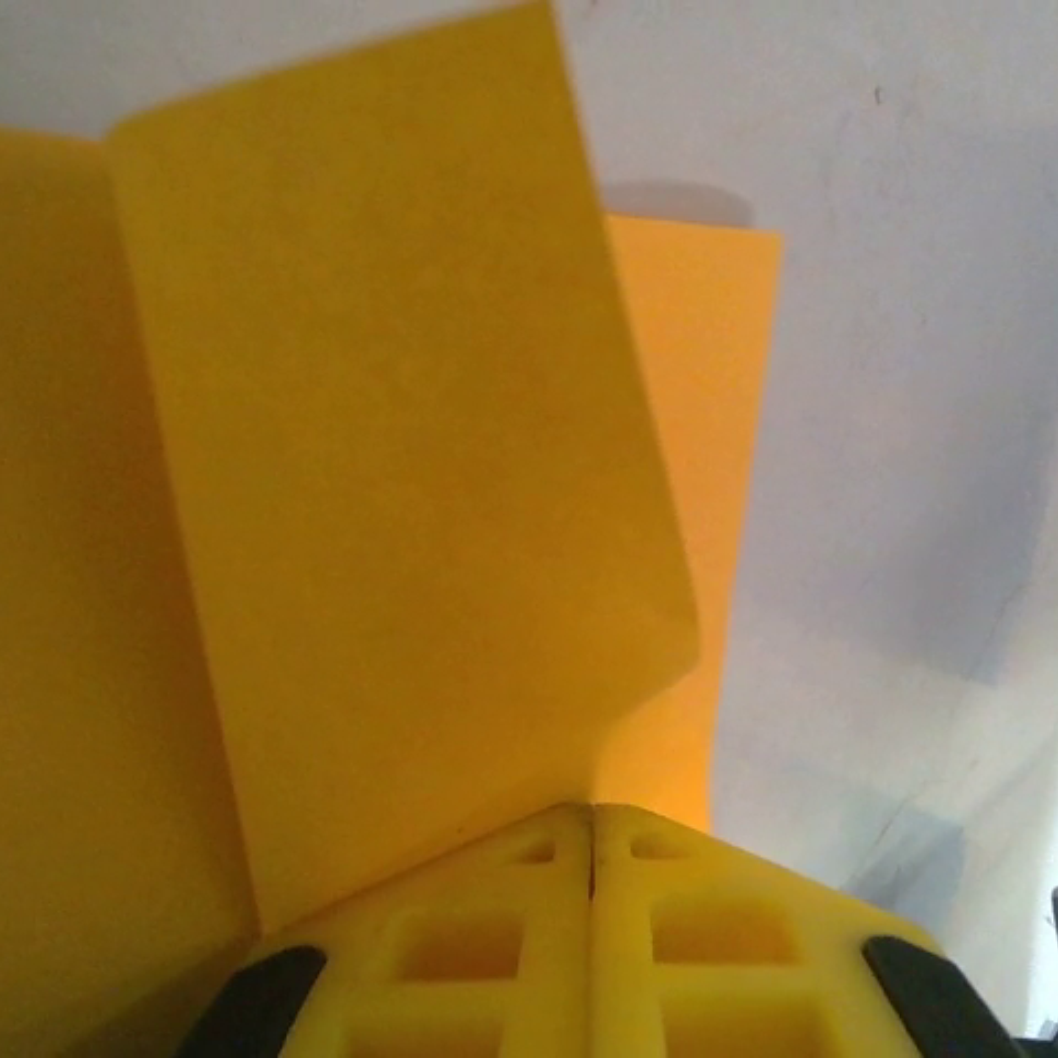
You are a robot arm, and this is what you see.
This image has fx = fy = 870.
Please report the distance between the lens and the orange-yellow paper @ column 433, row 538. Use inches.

2.6 inches

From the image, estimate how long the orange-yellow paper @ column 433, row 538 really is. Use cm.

6.4 centimeters

